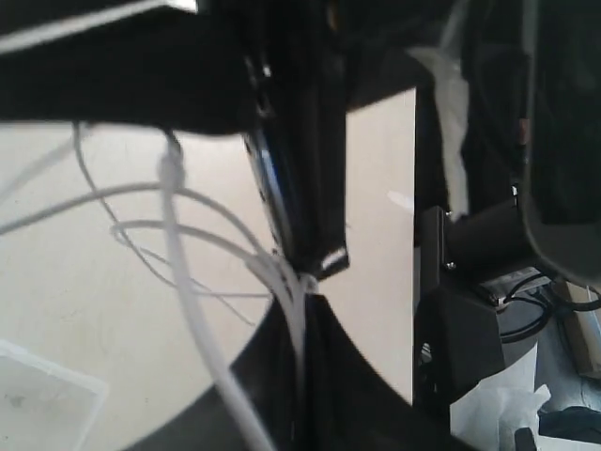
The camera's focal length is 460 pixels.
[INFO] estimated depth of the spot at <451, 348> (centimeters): 48
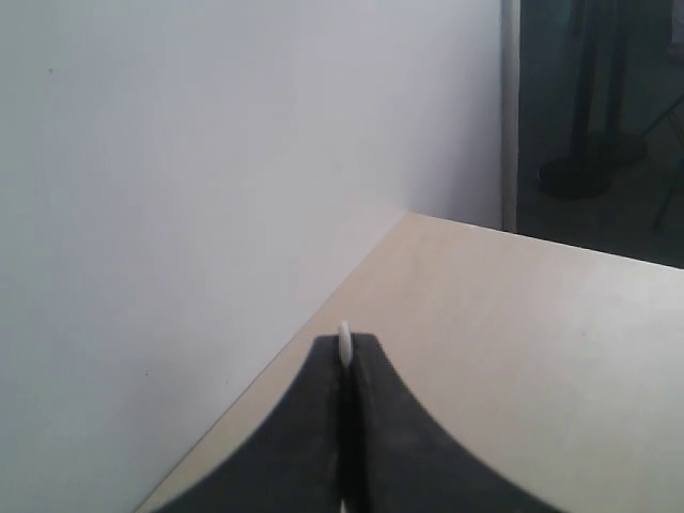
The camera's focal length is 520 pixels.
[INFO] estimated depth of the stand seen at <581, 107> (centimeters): 250
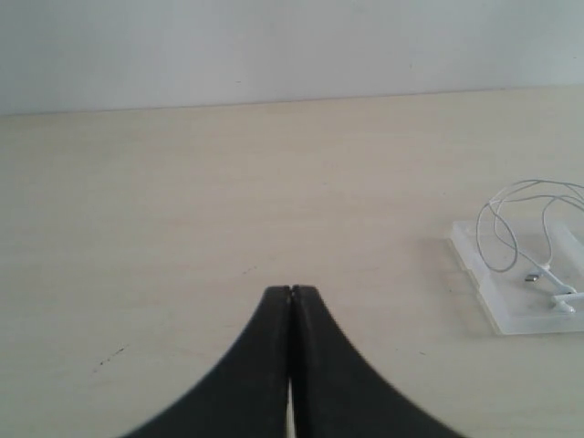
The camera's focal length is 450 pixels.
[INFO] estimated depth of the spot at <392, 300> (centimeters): 34
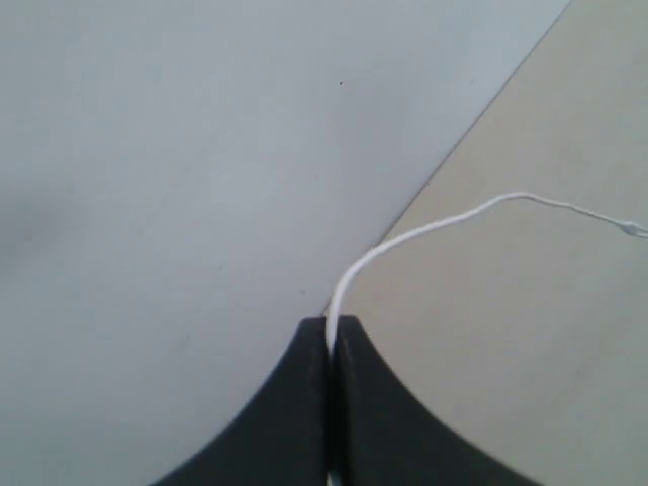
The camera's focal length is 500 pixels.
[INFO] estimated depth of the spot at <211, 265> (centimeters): 35
